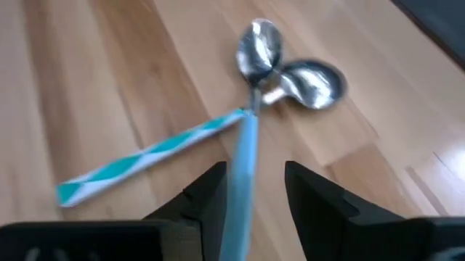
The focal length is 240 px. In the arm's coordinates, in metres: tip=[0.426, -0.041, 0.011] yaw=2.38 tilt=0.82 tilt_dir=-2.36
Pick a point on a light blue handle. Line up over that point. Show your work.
Light blue handle: pixel (243, 167)
Spot straight below the gripper: (255, 180)
Error right in the image ≈ -0.006 m
Error up in the image ≈ 0.005 m
Image right, in the arm's axes = (cos(yaw), sin(yaw)) = (cos(2.38), sin(2.38)) = (-0.724, 0.690)
Image up, in the arm's axes = (-sin(yaw), cos(yaw)) = (-0.690, -0.724)
Move = error right × image right + error up × image up = -0.006 × (-0.724, 0.690) + 0.005 × (-0.690, -0.724) = (0.001, -0.008) m
Target = tip + move = (0.426, -0.041) + (0.001, -0.008) = (0.427, -0.049) m
Distance to move = √(0.001² + (-0.008)²) = 0.008 m
Lined up before the move (within 0.02 m)? 0.008 < 0.02, so yes
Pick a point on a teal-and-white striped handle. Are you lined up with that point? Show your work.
Teal-and-white striped handle: pixel (146, 155)
Spot straight below the gripper: (255, 180)
Error right in the image ≈ -0.057 m
Error up in the image ≈ 0.011 m
Image right, in the arm's axes = (cos(yaw), sin(yaw)) = (cos(2.38), sin(2.38)) = (-0.724, 0.690)
Image up, in the arm's axes = (-sin(yaw), cos(yaw)) = (-0.690, -0.724)
Move = error right × image right + error up × image up = -0.057 × (-0.724, 0.690) + 0.011 × (-0.690, -0.724) = (0.034, -0.047) m
Target = tip + move = (0.426, -0.041) + (0.034, -0.047) = (0.460, -0.088) m
Distance to move = √(0.034² + (-0.047)²) = 0.058 m
Lined up (within 0.02 m)? 0.058 ≥ 0.02, so no
